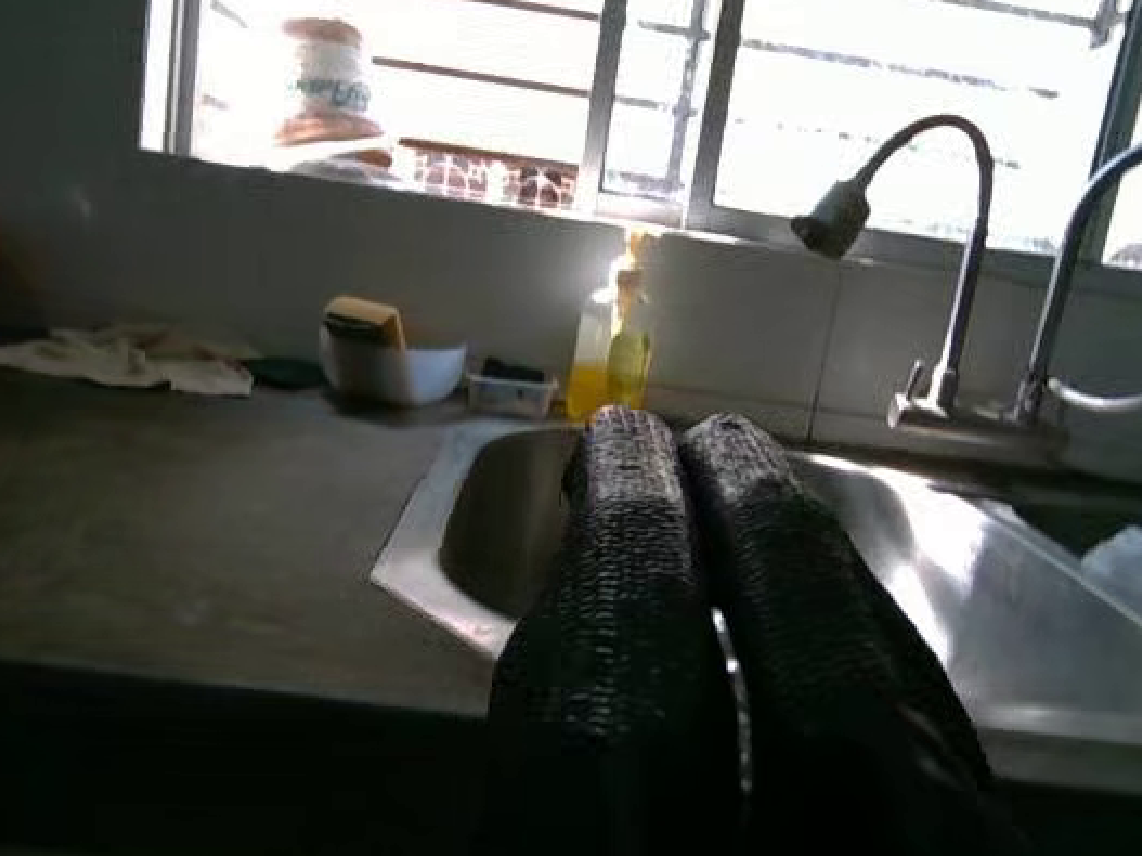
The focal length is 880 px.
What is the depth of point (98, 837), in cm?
30.5
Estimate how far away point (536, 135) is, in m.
1.003
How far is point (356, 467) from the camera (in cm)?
56.9
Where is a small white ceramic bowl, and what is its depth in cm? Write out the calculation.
Position in the image: (375, 373)
Endpoints: (322, 362), (459, 379)
Span in the image = √((459 - 322)² + (379 - 362)²) = 138 px
Real span ≈ 11.5 cm
Depth = focal length × real span / span in the image = 880 × 11.5 / 138 = 73.3 cm
